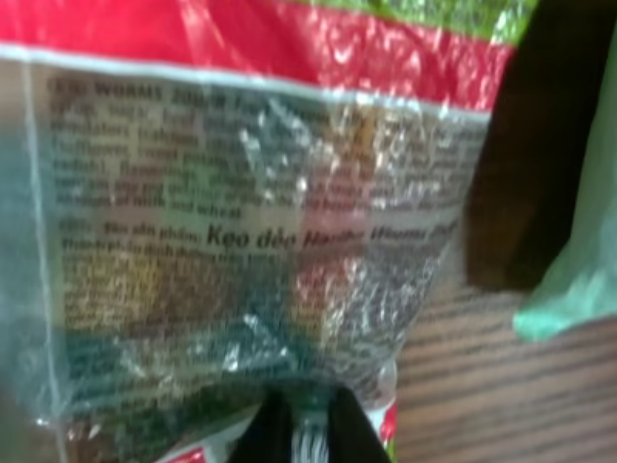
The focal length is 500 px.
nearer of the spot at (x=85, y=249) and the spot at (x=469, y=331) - The spot at (x=85, y=249).
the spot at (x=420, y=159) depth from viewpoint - 8.9 centimeters.
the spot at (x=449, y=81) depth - 8.5 centimeters.
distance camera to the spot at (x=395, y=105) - 8.5 centimeters.
